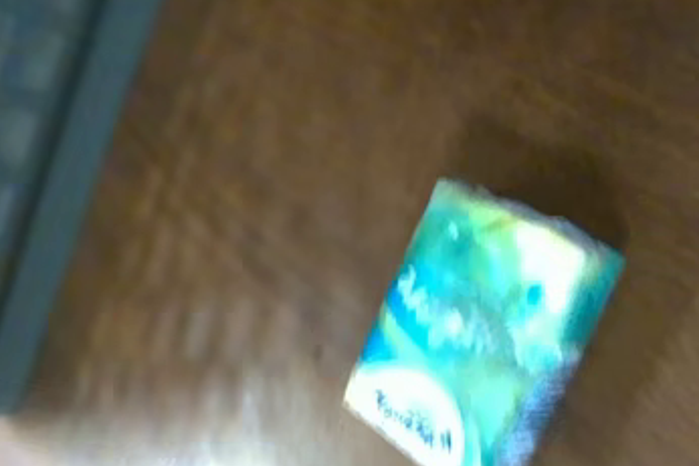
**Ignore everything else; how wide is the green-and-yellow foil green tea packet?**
Approx. 5.6 cm.

